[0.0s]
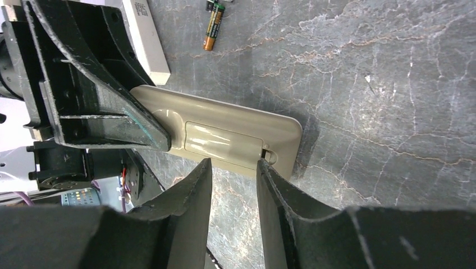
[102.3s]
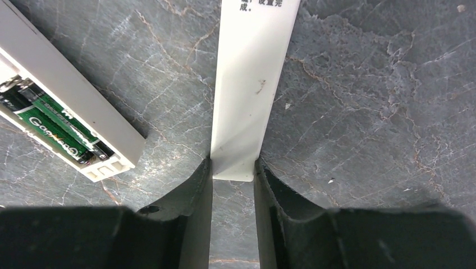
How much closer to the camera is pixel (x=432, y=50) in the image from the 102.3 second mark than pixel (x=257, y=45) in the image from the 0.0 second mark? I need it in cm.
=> 9.1 centimetres
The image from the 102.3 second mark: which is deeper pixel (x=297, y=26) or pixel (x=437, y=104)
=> Pixel (x=437, y=104)
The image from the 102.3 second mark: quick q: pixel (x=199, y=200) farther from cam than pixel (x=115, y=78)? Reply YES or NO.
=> NO
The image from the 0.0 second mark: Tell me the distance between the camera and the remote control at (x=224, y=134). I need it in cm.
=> ~16.3 centimetres
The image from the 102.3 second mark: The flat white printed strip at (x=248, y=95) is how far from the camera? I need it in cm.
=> ~11.6 centimetres
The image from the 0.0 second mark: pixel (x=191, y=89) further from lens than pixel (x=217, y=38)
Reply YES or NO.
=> YES
